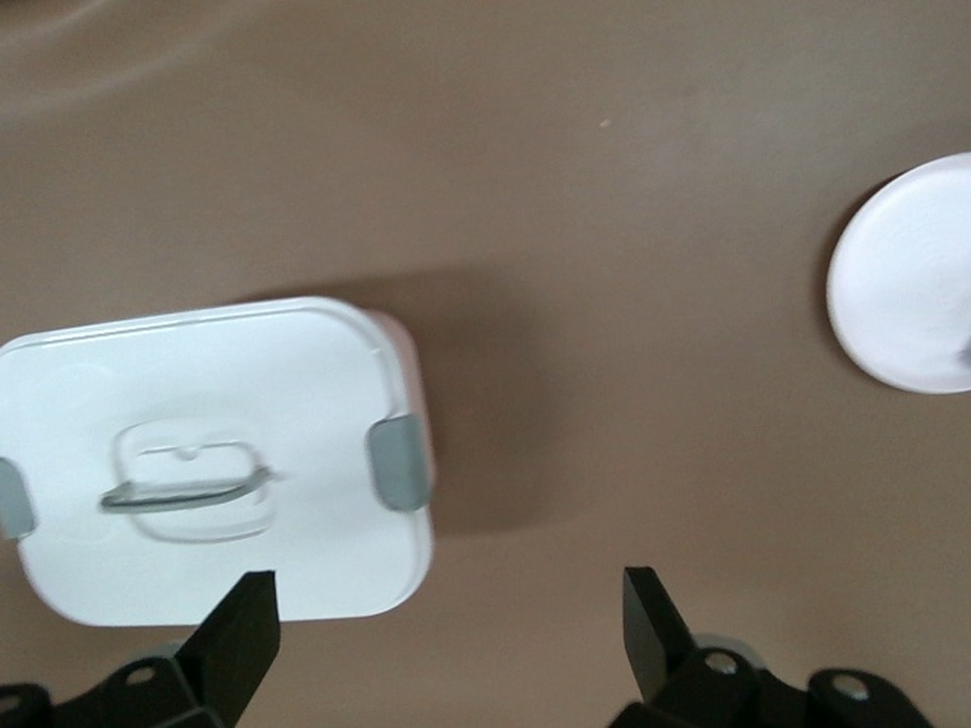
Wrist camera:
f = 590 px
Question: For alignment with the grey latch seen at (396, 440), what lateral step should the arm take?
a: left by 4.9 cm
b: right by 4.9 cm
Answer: a

